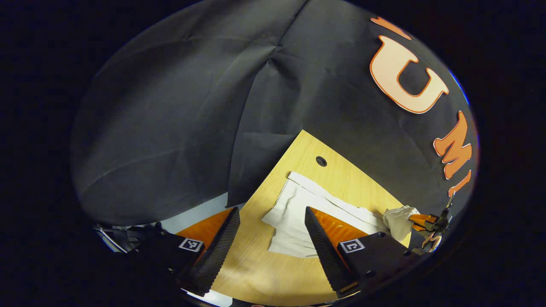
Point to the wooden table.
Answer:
(256, 272)

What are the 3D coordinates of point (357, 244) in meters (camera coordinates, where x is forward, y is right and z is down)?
(0.058, 0.055, 0.064)

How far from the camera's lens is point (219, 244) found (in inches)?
2.89

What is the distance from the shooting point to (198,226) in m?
0.091

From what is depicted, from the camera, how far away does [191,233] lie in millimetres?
78

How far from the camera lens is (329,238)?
0.078 m

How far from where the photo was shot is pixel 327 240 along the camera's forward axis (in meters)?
0.077

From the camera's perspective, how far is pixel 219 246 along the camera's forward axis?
0.072 meters

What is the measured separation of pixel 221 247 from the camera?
0.076 m

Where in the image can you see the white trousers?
(298,208)

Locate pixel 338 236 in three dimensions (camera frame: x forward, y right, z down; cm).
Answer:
(7.9, 5.0, 7.0)

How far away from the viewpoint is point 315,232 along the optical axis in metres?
0.101
